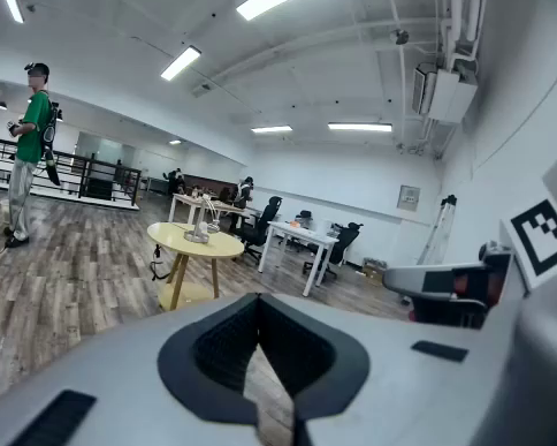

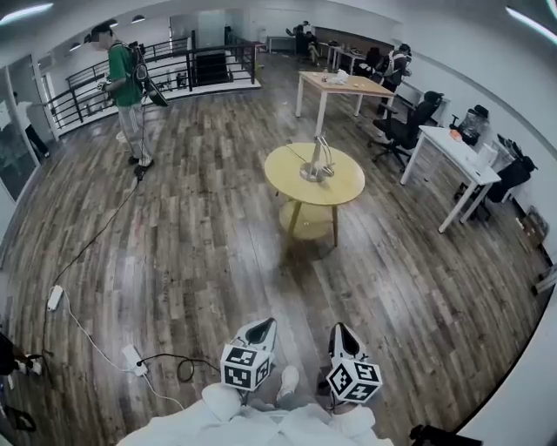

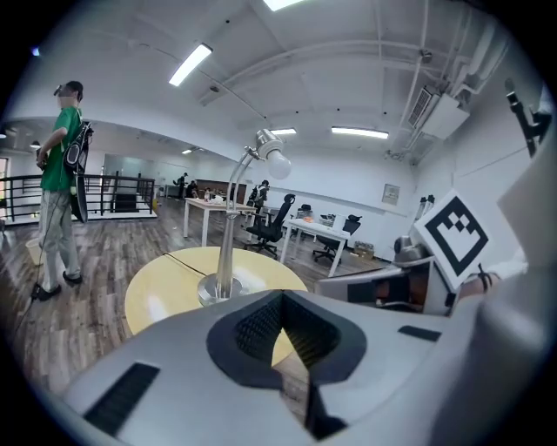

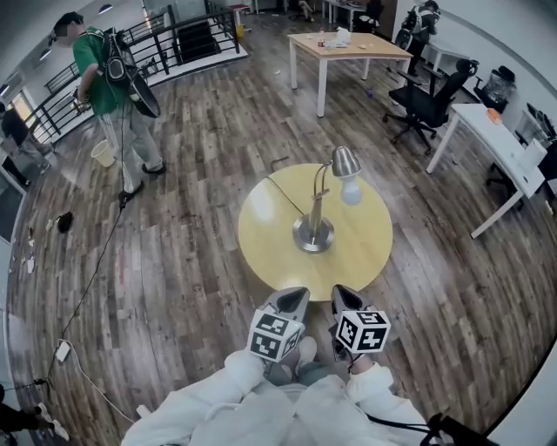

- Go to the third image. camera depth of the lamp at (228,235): 31 centimetres
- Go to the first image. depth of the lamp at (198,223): 93 centimetres
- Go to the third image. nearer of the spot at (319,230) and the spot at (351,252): The spot at (319,230)
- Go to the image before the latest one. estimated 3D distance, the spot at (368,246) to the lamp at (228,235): 428 centimetres
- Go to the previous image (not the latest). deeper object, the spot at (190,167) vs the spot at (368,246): The spot at (190,167)
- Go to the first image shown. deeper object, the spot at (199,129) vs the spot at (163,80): The spot at (199,129)
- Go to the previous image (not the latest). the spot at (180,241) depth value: 198 centimetres
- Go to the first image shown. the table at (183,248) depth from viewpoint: 76 centimetres
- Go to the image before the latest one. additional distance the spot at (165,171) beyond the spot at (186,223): 209 centimetres
